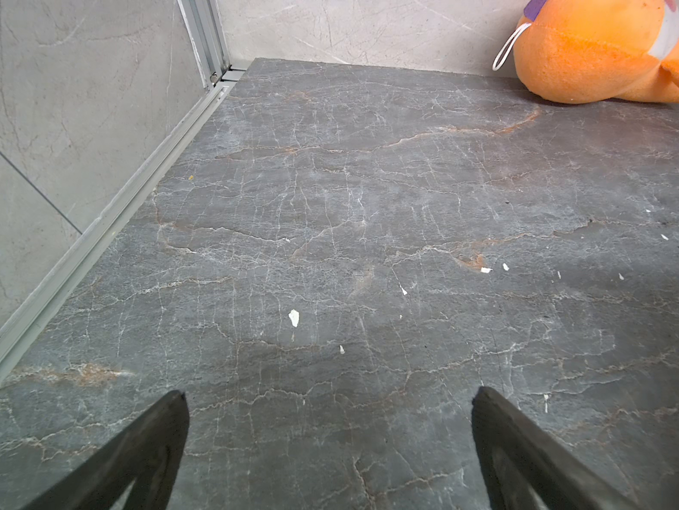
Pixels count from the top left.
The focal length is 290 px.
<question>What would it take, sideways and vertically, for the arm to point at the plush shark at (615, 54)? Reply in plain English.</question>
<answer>0.231 m right and 0.114 m up should do it.</answer>
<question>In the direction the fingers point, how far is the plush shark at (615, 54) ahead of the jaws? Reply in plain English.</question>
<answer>Still 0.211 m.</answer>
